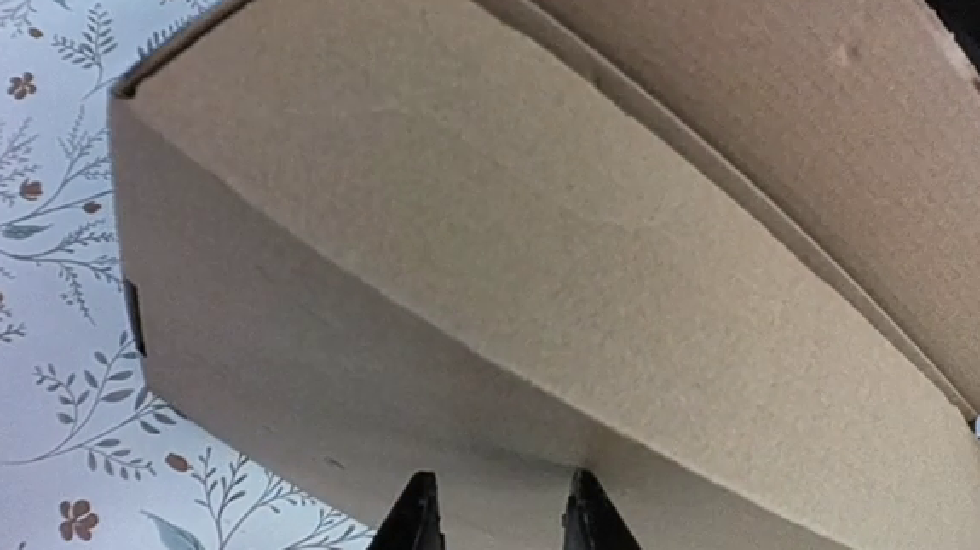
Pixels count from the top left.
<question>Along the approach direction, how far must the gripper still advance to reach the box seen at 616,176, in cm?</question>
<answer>2.9 centimetres.</answer>
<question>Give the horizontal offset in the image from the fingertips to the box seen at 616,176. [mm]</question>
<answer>Right 19 millimetres.</answer>
